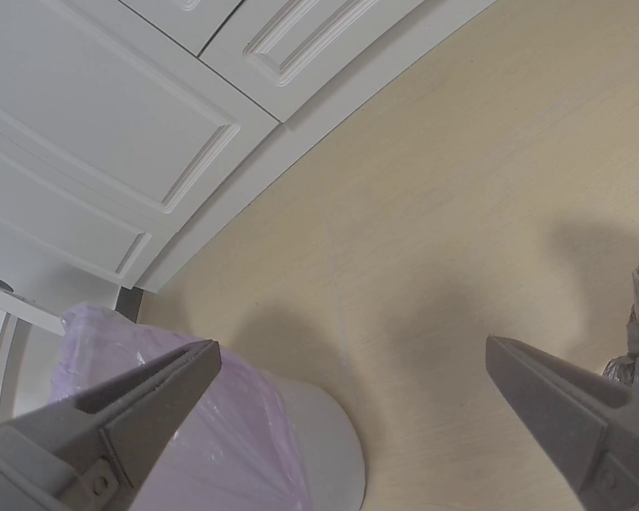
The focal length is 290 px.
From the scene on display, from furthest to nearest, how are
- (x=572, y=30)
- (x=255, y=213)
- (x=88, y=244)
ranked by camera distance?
(x=88, y=244)
(x=255, y=213)
(x=572, y=30)

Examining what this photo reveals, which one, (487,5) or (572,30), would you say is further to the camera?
(487,5)

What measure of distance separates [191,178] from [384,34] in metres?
0.457

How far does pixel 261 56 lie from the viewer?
1.203ft

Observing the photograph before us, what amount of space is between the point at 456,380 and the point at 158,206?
65.2cm

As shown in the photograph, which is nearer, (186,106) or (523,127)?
(523,127)

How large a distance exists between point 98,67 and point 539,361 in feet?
1.964

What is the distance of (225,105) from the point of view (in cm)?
42.9

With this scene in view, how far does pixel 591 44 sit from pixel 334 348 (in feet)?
1.521

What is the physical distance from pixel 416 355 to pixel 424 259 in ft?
0.309

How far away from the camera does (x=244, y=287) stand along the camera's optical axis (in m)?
0.523

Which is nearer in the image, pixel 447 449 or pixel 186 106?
pixel 447 449

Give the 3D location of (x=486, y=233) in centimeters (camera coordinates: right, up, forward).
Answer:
(15.3, 1.7, 23.8)

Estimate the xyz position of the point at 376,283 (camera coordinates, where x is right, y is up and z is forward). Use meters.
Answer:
(0.063, -0.032, 0.316)

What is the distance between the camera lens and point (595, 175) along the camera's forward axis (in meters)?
0.170

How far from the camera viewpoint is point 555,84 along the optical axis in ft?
0.689

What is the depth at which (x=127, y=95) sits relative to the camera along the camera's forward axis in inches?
15.23

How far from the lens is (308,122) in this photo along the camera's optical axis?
1.583 ft

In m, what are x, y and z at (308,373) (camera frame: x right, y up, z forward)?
(-0.014, -0.142, 0.343)

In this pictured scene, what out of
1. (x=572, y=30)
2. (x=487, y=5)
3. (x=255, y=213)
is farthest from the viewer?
(x=255, y=213)

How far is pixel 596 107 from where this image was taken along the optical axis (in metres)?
0.174

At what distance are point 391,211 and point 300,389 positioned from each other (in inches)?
8.68

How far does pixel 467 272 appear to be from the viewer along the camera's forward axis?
0.793 ft
